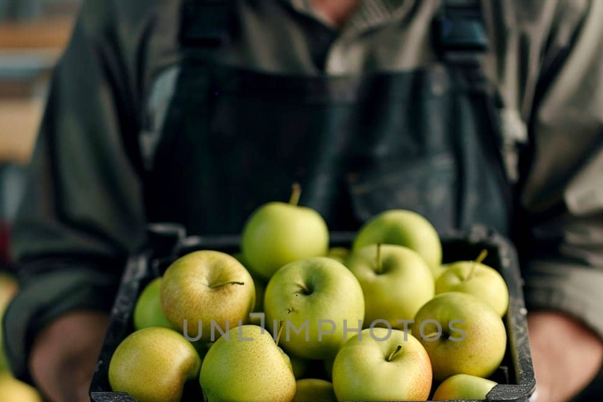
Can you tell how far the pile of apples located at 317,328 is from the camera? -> approximately 123.3 cm
